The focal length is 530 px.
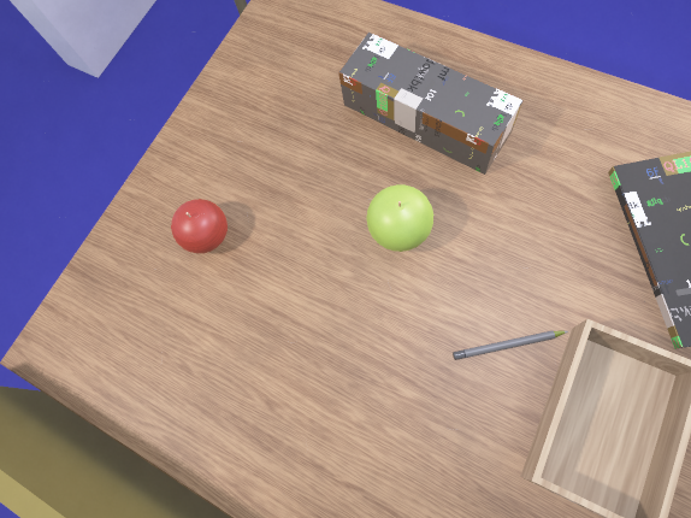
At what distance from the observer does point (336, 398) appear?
23.06 inches

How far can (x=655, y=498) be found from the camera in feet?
1.630

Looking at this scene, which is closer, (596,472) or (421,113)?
(596,472)

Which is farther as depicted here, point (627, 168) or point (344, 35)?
point (344, 35)

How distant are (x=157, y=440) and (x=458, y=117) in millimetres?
499

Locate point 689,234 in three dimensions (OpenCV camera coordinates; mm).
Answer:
(377, -27, 588)

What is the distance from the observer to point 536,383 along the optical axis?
1.870 feet

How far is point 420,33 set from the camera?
728mm

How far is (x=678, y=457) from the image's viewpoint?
19.31 inches

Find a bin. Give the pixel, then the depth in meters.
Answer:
(616,427), 0.546 meters

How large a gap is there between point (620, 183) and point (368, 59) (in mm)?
328

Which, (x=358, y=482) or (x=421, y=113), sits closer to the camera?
(x=358, y=482)

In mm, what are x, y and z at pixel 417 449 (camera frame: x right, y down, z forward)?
(75, 201, 561)

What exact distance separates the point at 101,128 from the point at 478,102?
1283 mm

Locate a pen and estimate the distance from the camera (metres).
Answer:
(507, 345), 0.577 metres

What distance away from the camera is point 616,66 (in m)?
1.416

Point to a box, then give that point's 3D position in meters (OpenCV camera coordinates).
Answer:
(429, 101), at (0.097, -0.182, 0.612)

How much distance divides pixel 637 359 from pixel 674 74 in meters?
1.156

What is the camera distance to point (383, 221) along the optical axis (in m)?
0.577

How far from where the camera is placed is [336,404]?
584 millimetres
